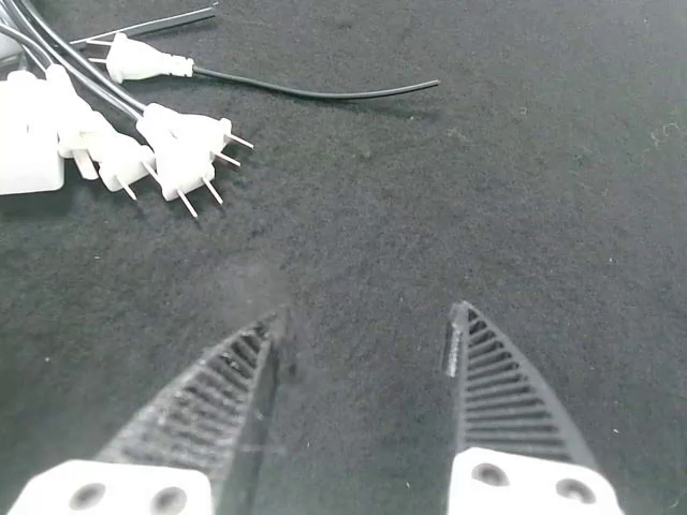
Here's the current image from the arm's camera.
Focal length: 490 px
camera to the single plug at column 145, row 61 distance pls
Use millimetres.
239
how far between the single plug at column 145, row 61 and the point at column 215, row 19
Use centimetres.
5.4
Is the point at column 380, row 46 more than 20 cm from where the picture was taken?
yes
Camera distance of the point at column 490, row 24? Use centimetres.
29.8
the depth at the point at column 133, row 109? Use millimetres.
225
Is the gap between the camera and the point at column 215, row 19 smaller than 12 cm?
no
